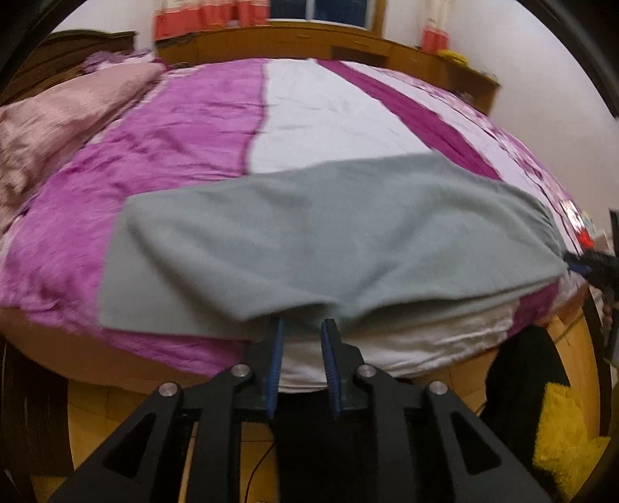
If I'm looking through this camera, how far away is point (420, 307) in cm? Answer in a sentence. Answer: From the lens, point (420, 307) is about 15.3 cm away.
What's the camera's distance to point (250, 363) in cm? Answer in a sentence. Answer: Point (250, 363) sits 8.3 cm from the camera.
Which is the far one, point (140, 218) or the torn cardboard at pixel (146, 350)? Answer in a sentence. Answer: This photo doesn't show any torn cardboard.
What distance separates the bed at pixel (185, 139) from the camera in cm? Answer in a sentence. Answer: The photo places the bed at pixel (185, 139) at a depth of 27.5 cm.
